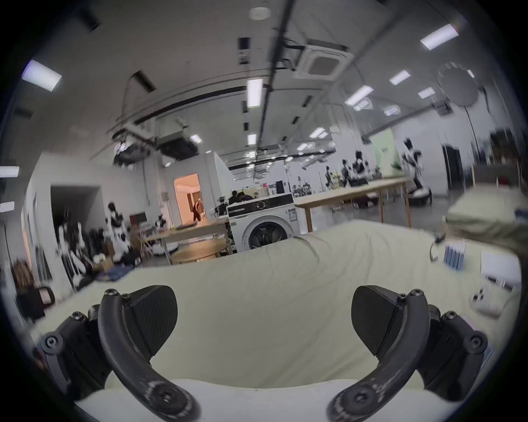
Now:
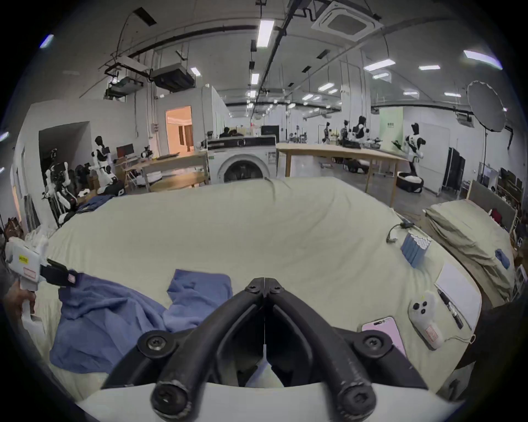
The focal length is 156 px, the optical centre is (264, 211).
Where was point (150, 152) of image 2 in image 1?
[164, 221]
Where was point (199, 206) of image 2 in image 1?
[242, 277]
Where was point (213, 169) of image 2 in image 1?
[236, 235]
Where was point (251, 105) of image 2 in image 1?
[252, 166]
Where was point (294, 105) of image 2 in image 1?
[291, 157]
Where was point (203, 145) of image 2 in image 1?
[218, 211]
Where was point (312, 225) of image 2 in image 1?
[365, 272]
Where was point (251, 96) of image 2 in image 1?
[250, 156]
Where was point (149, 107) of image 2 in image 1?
[157, 176]
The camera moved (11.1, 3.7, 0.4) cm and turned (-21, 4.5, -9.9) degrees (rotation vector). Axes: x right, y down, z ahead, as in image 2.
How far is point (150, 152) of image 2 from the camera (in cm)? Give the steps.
Match in image 1: (164, 221)
Lens distortion: too large to triangulate
Depth by eye: about 294.4 cm
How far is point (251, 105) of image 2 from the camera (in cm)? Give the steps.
Match in image 1: (252, 166)
Lens distortion: too large to triangulate
Depth by eye: about 651.5 cm
